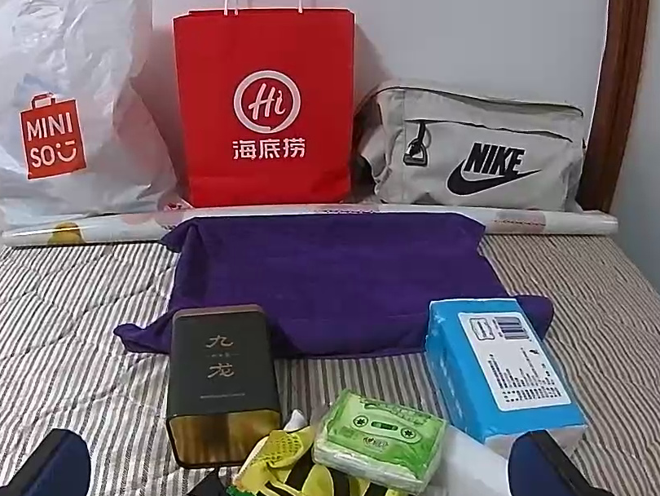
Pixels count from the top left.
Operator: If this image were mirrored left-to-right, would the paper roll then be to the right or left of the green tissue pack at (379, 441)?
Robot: Left.
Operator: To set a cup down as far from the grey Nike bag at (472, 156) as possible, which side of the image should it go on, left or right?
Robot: Left.
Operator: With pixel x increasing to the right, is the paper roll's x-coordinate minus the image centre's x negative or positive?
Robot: Positive.
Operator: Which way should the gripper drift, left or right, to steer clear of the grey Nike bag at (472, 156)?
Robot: Left.
